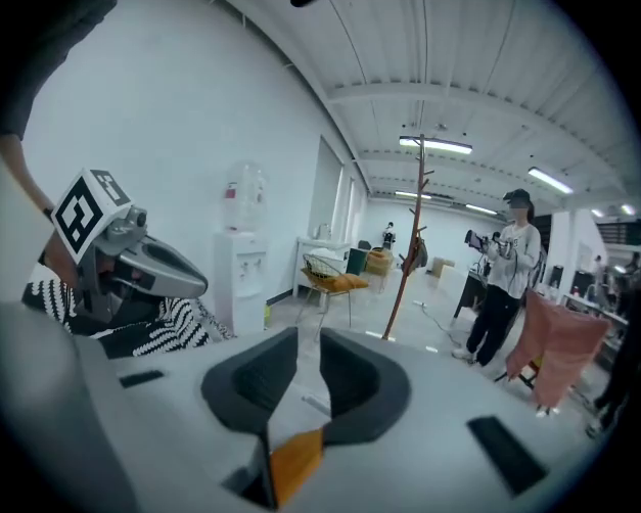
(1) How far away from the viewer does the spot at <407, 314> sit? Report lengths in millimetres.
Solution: Roughly 1981 mm.
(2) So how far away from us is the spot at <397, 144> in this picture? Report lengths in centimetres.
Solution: Close to 262.9 cm.
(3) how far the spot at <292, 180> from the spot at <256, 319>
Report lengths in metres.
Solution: My estimate is 1.433 m.
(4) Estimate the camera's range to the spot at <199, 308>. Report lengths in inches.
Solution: Somewhere near 20.8 in.
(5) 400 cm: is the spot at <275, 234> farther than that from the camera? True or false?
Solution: false
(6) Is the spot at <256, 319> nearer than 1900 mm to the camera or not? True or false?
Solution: true
